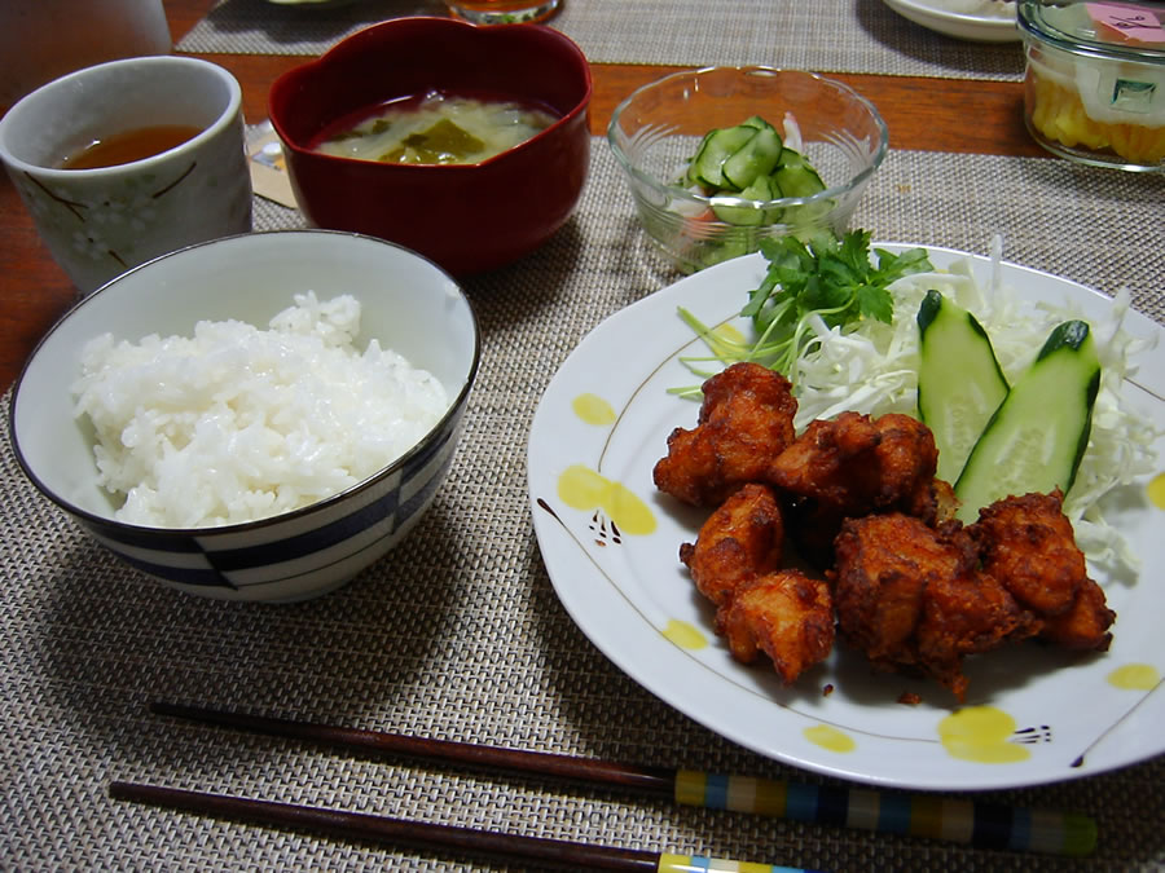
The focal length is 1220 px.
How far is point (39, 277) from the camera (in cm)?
43.3
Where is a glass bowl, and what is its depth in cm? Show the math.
Position in the image: (724, 105)
Endpoints: (623, 170), (887, 139)
Apparent size = √((887 − 623)² + (170 − 139)²) = 266 px
Actual size ≈ 9.9 cm
Depth = focal length × actual size / apparent size = 1220 × 9.9 / 266 = 45.4 cm
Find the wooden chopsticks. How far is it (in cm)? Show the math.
Position in the image: (713, 786)
Endpoints: (150, 709), (1095, 838)
Apparent size = √((1095 − 150)² + (838 − 709)²) = 954 px
Actual size ≈ 21.6 cm
Depth = focal length × actual size / apparent size = 1220 × 21.6 / 954 = 27.6 cm
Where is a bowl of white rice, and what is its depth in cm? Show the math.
Position in the image: (254, 409)
Endpoints: (21, 463), (479, 355)
Apparent size = √((479 − 21)² + (463 − 355)²) = 471 px
Actual size ≈ 12.2 cm
Depth = focal length × actual size / apparent size = 1220 × 12.2 / 471 = 31.6 cm
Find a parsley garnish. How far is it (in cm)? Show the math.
Position in the image: (812, 295)
Endpoints: (685, 360), (920, 248)
Apparent size = √((920 − 685)² + (360 − 248)²) = 260 px
Actual size ≈ 7.8 cm
Depth = focal length × actual size / apparent size = 1220 × 7.8 / 260 = 36.6 cm
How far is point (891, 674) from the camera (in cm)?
28.9
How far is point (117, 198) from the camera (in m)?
0.37
